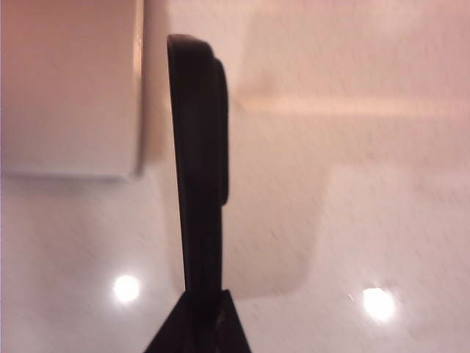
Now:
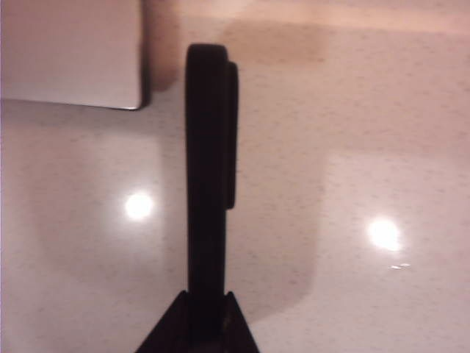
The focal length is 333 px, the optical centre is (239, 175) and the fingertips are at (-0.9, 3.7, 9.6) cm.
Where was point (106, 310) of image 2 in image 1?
out of view
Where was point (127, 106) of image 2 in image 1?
[124, 171]
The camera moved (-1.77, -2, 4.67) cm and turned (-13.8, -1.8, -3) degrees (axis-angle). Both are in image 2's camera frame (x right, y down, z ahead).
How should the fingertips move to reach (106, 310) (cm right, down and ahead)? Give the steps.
In image 1: out of view, so can't triangulate
Estimated depth ~ 20.0 cm
Right of the camera = (x - centre x) * depth / focal length = (106 - 239) * 20.0 / 333 = -8.0 cm
Down from the camera = (y - centre y) * depth / focal length = (310 - 175) * 20.0 / 333 = 8.1 cm
From the fingertips = (right, down, depth) - fingertips = (-8.0, 8.1, 20.0) - (-0.9, 3.7, 9.6) = (-7.1, 4.4, 10.4) cm
Would closing now pinch that exact spot? no
